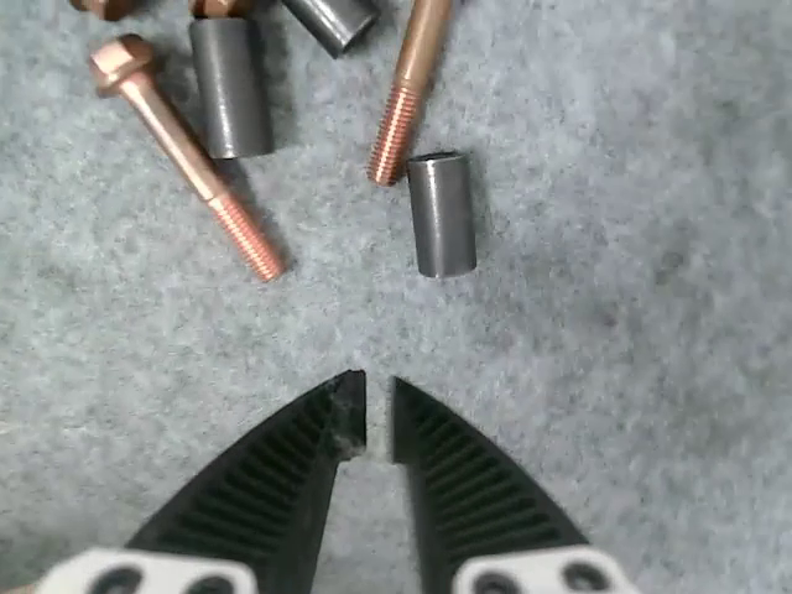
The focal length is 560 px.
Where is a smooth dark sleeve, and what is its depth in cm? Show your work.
Position in the image: (442, 214)
Opposite edges: (436, 152), (449, 277)
Size in the image = √((449 − 436)² + (277 − 152)²) = 126 px
Actual size ≈ 3.6 cm
Depth = focal length × actual size ÷ size in the image = 560 × 3.6 ÷ 126 = 16.0 cm
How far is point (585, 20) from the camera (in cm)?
16.0
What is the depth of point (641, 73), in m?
0.165
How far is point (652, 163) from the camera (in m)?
0.173
